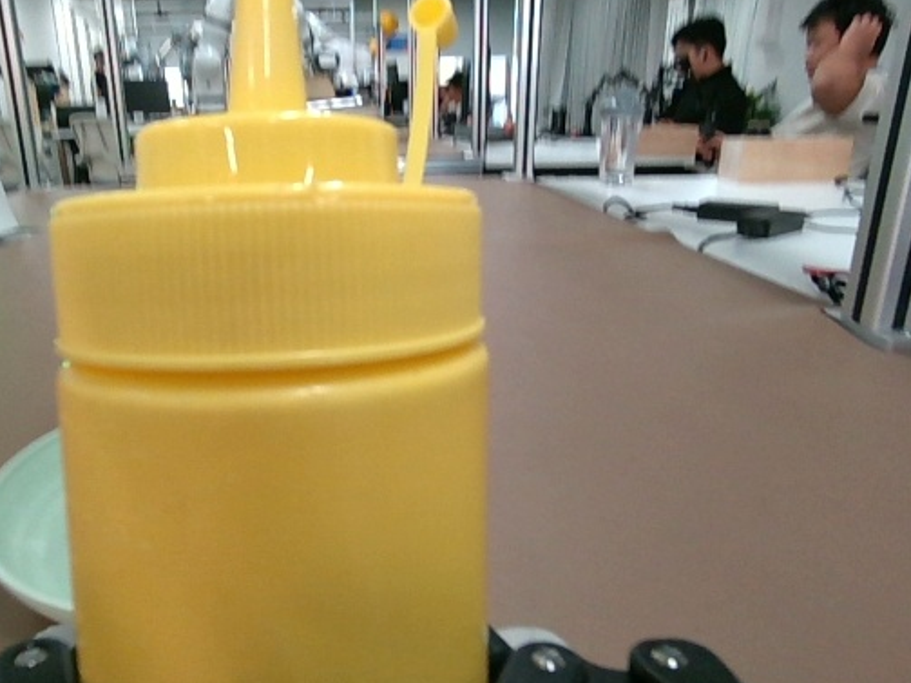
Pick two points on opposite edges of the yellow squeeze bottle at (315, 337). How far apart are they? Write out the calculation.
Actual span ≈ 5.6 cm
Endpoints: (60, 348), (480, 330)
Span in pixels = √((480 - 60)² + (348 - 330)²) = 420 px
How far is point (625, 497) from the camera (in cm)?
33.3
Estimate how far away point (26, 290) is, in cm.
73.2
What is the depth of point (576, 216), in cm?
112.3
